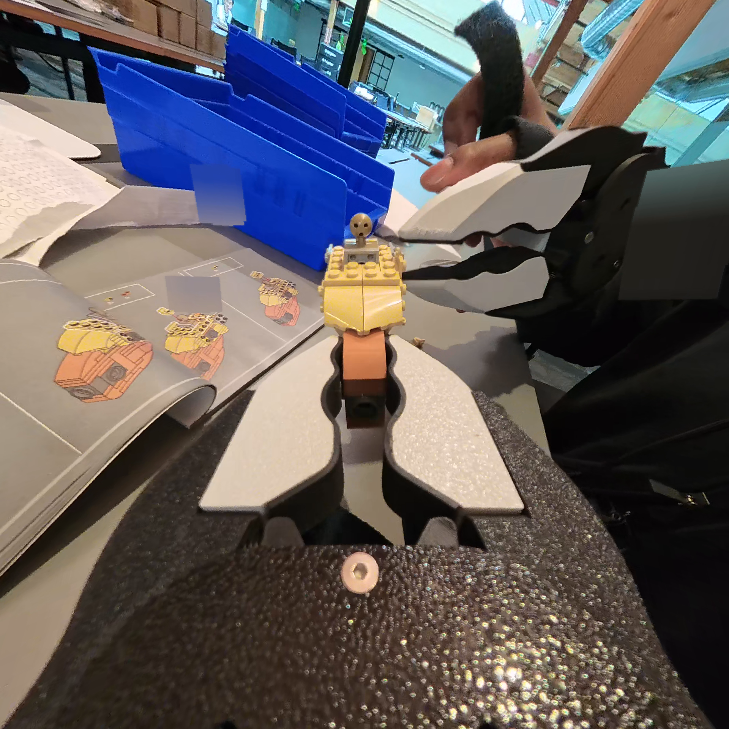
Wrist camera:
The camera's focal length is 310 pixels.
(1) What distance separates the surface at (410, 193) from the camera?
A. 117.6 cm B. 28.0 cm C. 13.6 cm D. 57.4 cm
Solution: A
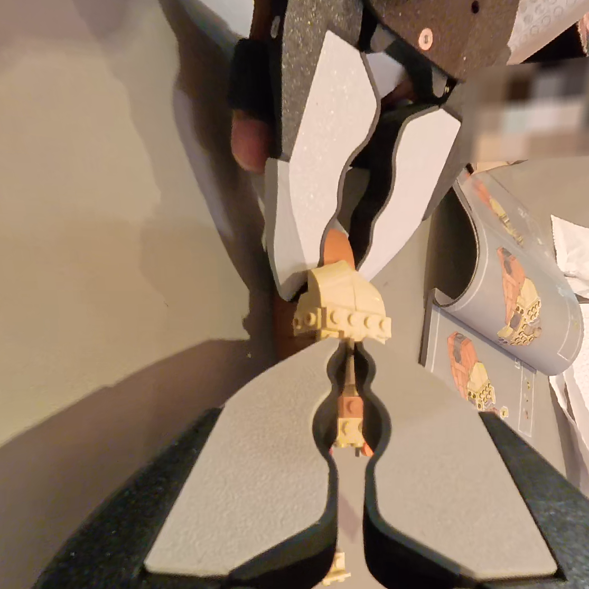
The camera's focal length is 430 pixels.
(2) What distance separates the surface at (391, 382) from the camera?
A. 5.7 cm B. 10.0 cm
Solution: B
